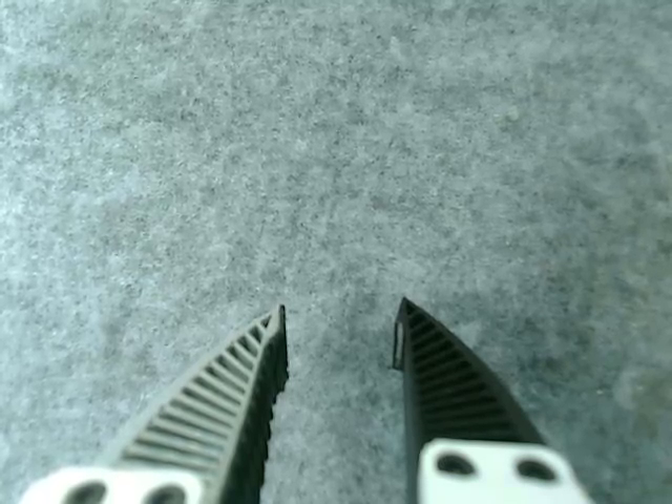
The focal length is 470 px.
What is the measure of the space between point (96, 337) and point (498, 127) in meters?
0.142

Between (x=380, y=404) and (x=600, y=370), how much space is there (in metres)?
0.060

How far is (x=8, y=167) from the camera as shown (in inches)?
6.51

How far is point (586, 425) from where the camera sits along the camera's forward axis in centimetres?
12.7

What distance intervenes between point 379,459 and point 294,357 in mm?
36

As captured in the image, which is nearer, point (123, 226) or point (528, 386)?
point (528, 386)

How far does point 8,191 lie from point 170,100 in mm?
64

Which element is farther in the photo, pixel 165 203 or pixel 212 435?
pixel 165 203

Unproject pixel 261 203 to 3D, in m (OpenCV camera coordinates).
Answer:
(-0.024, -0.017, 0.153)

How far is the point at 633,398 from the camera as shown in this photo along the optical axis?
127 millimetres

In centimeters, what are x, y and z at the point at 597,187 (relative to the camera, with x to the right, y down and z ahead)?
(7.7, -2.1, 14.1)

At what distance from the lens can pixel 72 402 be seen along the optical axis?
144mm

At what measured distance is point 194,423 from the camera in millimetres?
87

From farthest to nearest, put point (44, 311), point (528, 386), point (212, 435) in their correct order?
point (44, 311)
point (528, 386)
point (212, 435)

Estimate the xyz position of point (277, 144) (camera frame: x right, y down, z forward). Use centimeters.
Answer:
(-2.0, -3.7, 15.7)

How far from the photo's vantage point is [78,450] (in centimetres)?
14.0

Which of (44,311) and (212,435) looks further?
(44,311)

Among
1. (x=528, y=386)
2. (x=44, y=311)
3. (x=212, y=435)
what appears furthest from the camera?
(x=44, y=311)

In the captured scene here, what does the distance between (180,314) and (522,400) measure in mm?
103

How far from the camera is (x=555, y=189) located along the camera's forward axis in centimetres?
14.3

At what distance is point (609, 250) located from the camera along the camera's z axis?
0.137 m

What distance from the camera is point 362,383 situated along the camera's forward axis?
0.135 m

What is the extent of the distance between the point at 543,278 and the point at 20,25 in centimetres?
20.6
